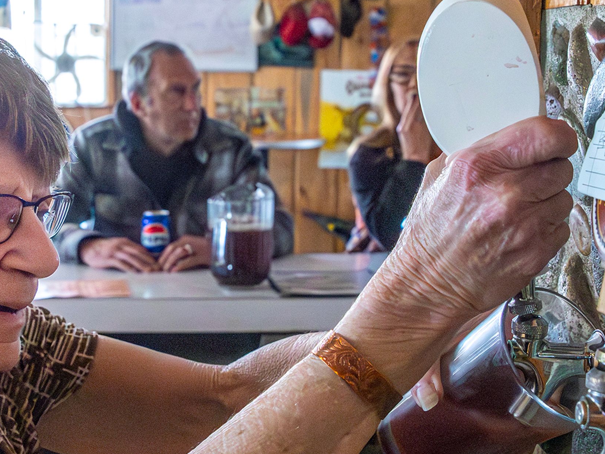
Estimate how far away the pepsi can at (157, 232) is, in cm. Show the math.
Edge pixels: (155, 209), (155, 255)
True size ≈ 12.1 cm
Apparent size = 255 - 209 = 46 px
Focal length ≈ 1040 px
Distance = focal length × true size / apparent size = 1040 × 12.1 / 46 = 273.6 cm
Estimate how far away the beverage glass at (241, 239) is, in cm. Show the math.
Edge pixels: (241, 183), (241, 285)
True size ≈ 23.6 cm
Apparent size = 285 - 183 = 102 px
Distance = focal length × true size / apparent size = 1040 × 23.6 / 102 = 240.6 cm
